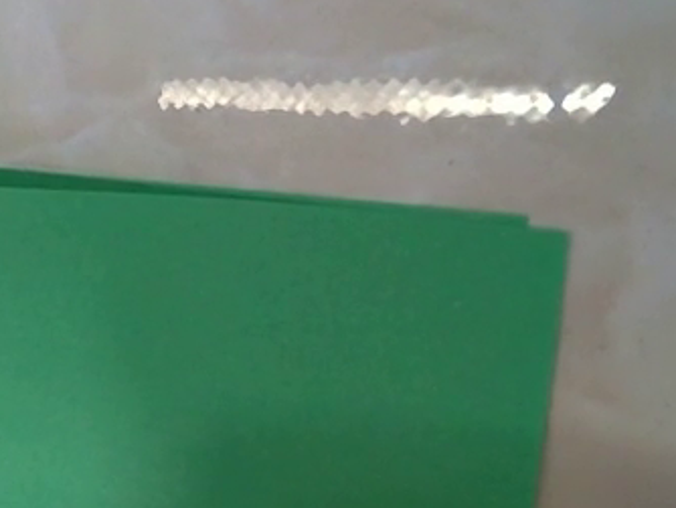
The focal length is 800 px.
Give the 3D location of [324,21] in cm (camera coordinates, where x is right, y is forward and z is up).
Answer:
(-0.1, 7.3, 2.1)

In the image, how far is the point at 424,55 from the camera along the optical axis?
7.1 cm

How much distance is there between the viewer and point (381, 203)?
0.247 ft

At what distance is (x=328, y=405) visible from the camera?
0.263 feet

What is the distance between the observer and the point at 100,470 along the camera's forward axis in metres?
0.095

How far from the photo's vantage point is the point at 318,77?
0.075 m

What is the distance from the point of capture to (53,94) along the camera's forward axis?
86 mm

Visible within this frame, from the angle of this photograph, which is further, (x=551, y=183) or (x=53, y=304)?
(x=53, y=304)

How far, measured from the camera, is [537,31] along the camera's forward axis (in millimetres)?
67

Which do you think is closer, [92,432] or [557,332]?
[557,332]

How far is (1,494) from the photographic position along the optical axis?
0.103 meters

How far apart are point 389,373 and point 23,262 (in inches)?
1.79

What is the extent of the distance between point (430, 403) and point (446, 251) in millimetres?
15

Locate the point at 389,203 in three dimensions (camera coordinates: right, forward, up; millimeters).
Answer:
(5, 75, 5)

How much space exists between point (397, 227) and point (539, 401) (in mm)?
20

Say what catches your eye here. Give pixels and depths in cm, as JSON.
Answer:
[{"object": "paper", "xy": [181, 365], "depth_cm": 8.6}]
